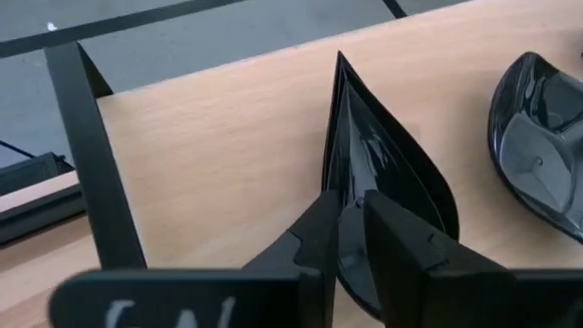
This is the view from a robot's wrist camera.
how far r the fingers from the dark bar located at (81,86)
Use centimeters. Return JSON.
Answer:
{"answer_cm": 11.6}
